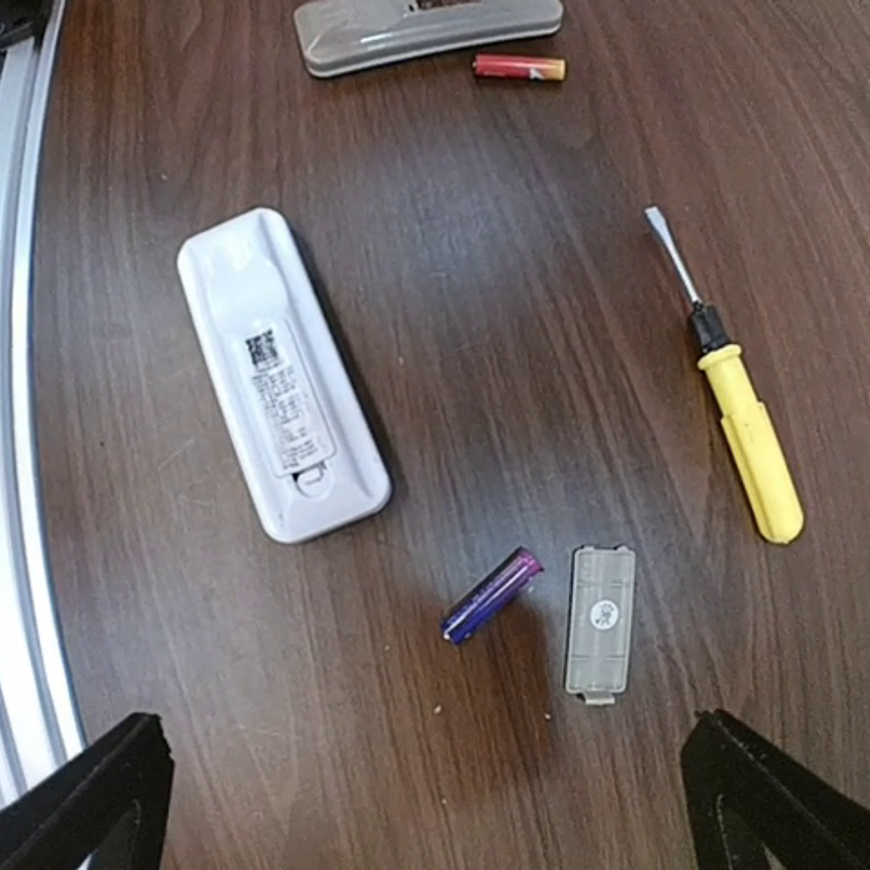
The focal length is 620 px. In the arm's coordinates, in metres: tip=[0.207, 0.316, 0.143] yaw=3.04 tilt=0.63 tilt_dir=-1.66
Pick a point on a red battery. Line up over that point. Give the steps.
Red battery: at (488, 64)
Spot straight below the gripper: (432, 651)
Offset right in the picture ≈ 0.032 m
Offset up in the picture ≈ 0.258 m
Picture right, in the arm's axes = (cos(yaw), sin(yaw)) = (cos(3.04), sin(3.04)) = (-0.995, 0.101)
Picture up, in the arm's axes = (-sin(yaw), cos(yaw)) = (-0.101, -0.995)
Move = offset right × picture right + offset up × picture up = 0.032 × (-0.995, 0.101) + 0.258 × (-0.101, -0.995) = (-0.058, -0.253) m
New position = tip + move = (0.207, 0.316) + (-0.058, -0.253) = (0.149, 0.063) m
Length of the move = √((-0.058)² + (-0.253)²) = 0.260 m
Lined up already (within 0.02 m)? 0.260 ≥ 0.02, so no
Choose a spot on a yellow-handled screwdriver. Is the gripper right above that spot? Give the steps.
Yellow-handled screwdriver: at (749, 434)
Spot straight below the gripper: (432, 651)
Offset right in the picture ≈ 0.126 m
Offset up in the picture ≈ 0.076 m
Picture right, in the arm's axes = (cos(yaw), sin(yaw)) = (cos(3.04), sin(3.04)) = (-0.995, 0.101)
Picture up, in the arm's axes = (-sin(yaw), cos(yaw)) = (-0.101, -0.995)
Move = offset right × picture right + offset up × picture up = 0.126 × (-0.995, 0.101) + 0.076 × (-0.101, -0.995) = (-0.133, -0.063) m
New position = tip + move = (0.207, 0.316) + (-0.133, -0.063) = (0.074, 0.253) m
Length of the move = √((-0.133)² + (-0.063)²) = 0.147 m
Lined up (within 0.02 m)? 0.147 ≥ 0.02, so no
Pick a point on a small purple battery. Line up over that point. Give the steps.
Small purple battery: at (521, 570)
Spot straight below the gripper: (432, 651)
Offset right in the picture ≈ 0.032 m
Offset up in the picture ≈ 0.029 m
Picture right, in the arm's axes = (cos(yaw), sin(yaw)) = (cos(3.04), sin(3.04)) = (-0.995, 0.101)
Picture up, in the arm's axes = (-sin(yaw), cos(yaw)) = (-0.101, -0.995)
Move = offset right × picture right + offset up × picture up = 0.032 × (-0.995, 0.101) + 0.029 × (-0.101, -0.995) = (-0.035, -0.026) m
New position = tip + move = (0.207, 0.316) + (-0.035, -0.026) = (0.172, 0.290) m
Length of the move = √((-0.035)² + (-0.026)²) = 0.044 m
Lined up already (within 0.02 m)? 0.044 ≥ 0.02, so no
